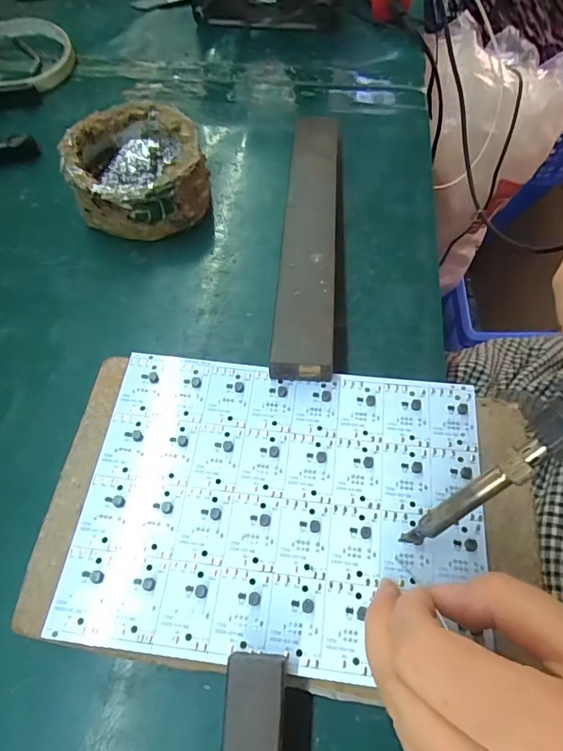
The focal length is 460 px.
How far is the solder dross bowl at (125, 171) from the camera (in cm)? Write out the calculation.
Opposite edges: (60, 171), (208, 171)
Real size ≈ 9.5 cm
Size in pixels = 208 - 60 = 148 px
Depth = focal length · real size / size in pixels = 460 · 9.5 / 148 = 29.5 cm
